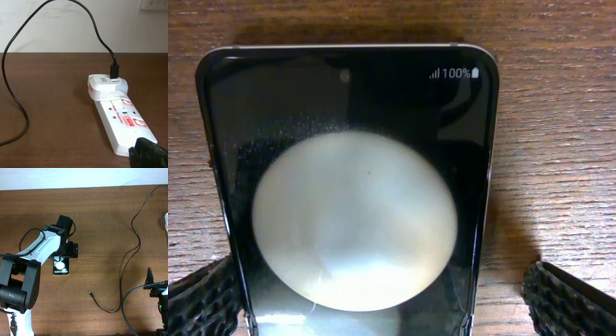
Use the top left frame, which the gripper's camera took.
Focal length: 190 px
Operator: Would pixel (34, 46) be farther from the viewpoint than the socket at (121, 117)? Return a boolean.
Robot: true
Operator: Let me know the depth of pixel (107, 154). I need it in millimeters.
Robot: 307mm
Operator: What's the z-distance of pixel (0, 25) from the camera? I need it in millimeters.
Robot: 524mm
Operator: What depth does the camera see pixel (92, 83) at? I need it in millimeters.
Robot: 377mm
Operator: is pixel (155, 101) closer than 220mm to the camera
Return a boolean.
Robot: false
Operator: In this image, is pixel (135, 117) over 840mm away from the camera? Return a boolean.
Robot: false
